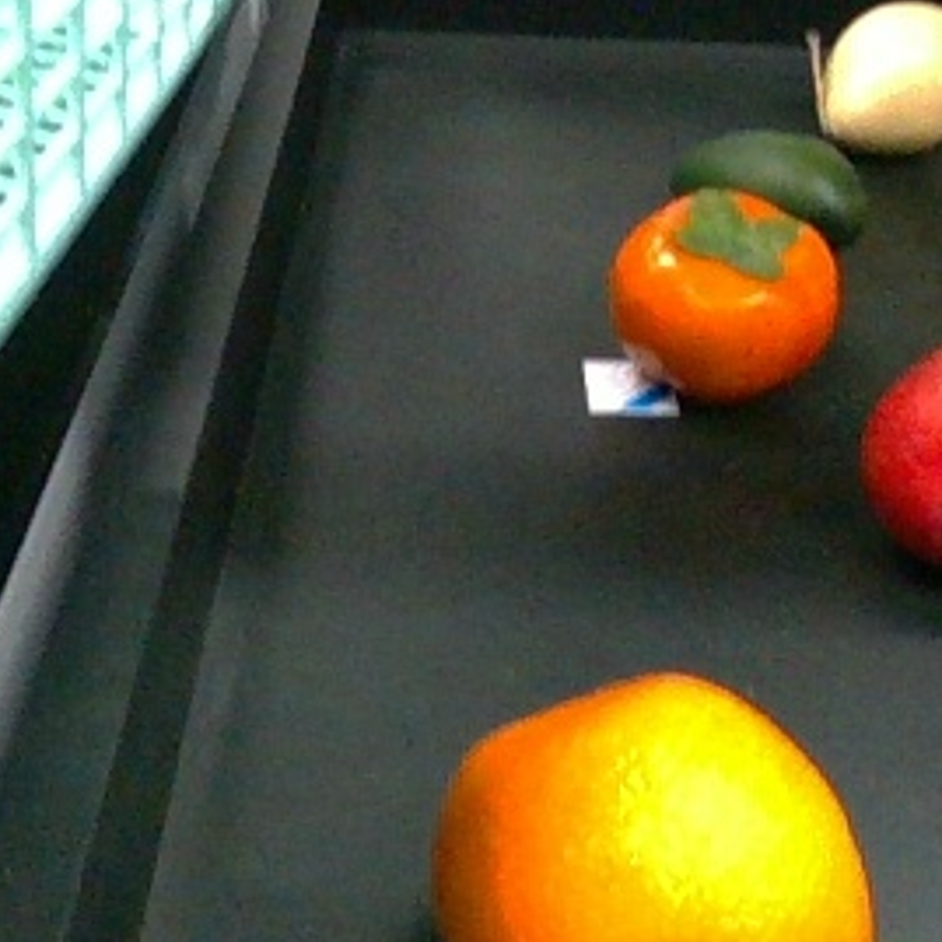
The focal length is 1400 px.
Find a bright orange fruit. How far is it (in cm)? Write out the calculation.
Pixel: (649, 856)
Edge pixels: (436, 843), (863, 864)
Size in pixels = √((863 - 436)² + (864 - 843)²) = 428 px
Real size ≈ 10.0 cm
Distance = focal length · real size / size in pixels = 1400 · 10.0 / 428 = 32.7 cm
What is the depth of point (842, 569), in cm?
50.8
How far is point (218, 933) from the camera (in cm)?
37.8
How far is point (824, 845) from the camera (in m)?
0.32
